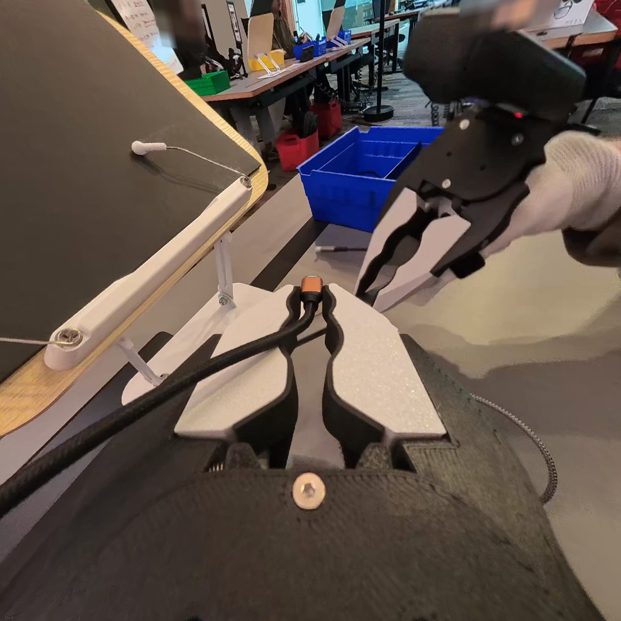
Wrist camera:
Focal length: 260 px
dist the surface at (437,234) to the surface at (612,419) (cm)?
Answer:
roughly 23.3 centimeters
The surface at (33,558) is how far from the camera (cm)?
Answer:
23.1 centimeters.
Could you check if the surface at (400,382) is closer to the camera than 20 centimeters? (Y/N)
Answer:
Y
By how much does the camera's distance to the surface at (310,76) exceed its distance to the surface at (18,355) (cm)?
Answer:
Something like 220.3 centimeters.
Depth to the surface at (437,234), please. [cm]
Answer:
I'd say 18.9 centimeters.
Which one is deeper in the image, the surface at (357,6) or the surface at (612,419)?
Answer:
The surface at (357,6) lies farther out.
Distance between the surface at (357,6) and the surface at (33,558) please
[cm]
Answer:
Best guess: 720.9 centimeters.
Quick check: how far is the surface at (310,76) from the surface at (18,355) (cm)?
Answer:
306.8 centimeters
